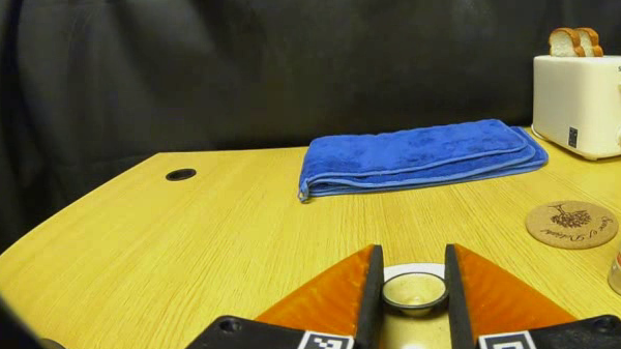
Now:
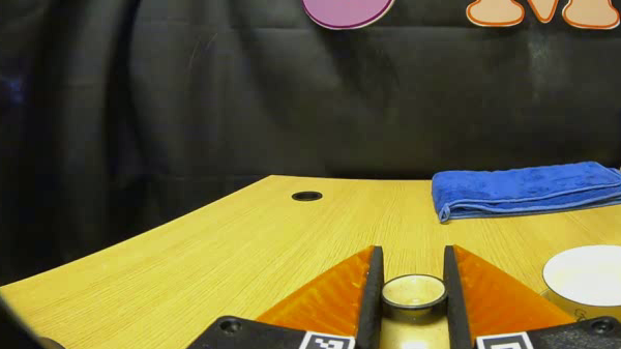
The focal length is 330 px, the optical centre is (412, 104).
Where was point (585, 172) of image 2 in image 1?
[483, 133]
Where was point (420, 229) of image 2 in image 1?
[277, 210]
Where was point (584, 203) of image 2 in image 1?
[474, 173]
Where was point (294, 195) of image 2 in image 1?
[169, 174]
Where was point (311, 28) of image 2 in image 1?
out of view
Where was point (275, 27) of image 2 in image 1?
out of view
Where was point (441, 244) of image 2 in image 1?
[289, 229]
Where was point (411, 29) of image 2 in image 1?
out of view
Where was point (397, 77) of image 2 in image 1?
[267, 36]
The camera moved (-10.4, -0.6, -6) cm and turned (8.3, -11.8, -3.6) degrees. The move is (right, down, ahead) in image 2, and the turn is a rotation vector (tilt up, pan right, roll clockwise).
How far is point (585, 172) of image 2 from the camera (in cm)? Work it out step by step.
Same point in image 1: (483, 133)
Lens distortion: too large to triangulate
Depth ≈ 53.3 cm
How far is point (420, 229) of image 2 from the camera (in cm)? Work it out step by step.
Same point in image 1: (277, 210)
Lens distortion: too large to triangulate
Depth ≈ 39.3 cm
